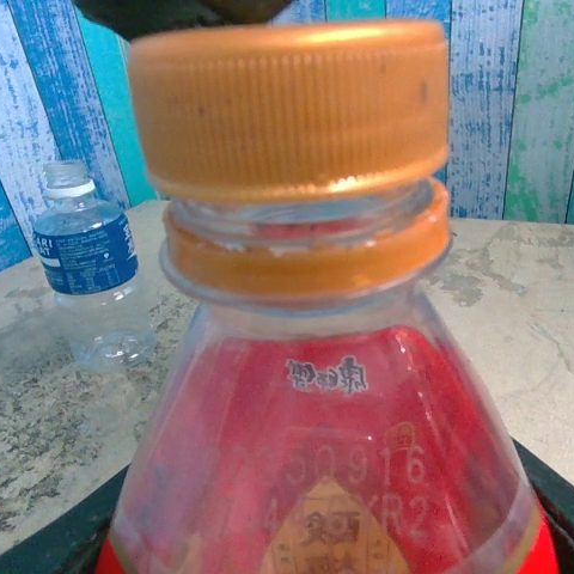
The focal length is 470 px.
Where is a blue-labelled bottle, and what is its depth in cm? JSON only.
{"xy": [83, 236], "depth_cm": 31.7}
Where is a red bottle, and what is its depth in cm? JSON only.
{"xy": [324, 437], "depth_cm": 6.2}
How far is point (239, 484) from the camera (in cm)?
6.0
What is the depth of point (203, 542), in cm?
5.8
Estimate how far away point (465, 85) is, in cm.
59.1
